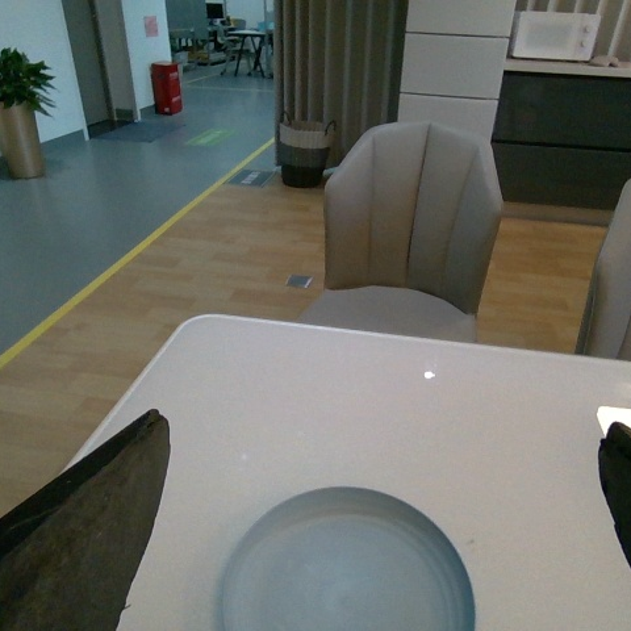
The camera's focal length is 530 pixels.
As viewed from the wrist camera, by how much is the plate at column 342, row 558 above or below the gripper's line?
down by 336 millimeters
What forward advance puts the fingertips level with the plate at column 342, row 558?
approx. 215 millimeters
